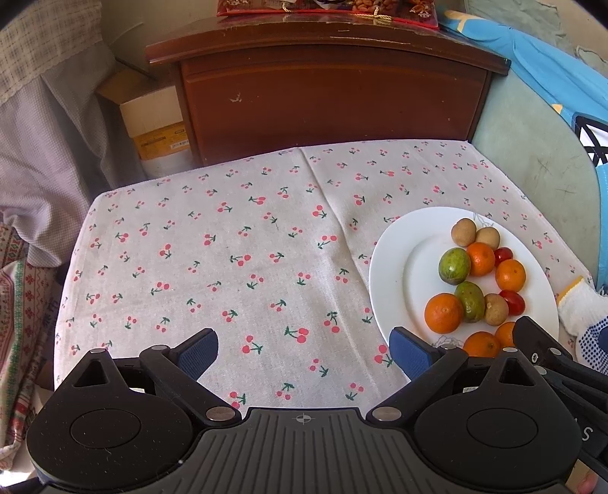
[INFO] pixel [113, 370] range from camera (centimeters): 7
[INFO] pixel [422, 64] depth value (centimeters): 29
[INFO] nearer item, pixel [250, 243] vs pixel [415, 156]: pixel [250, 243]
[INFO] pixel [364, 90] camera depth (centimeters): 32
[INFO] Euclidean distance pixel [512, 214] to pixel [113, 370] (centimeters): 41
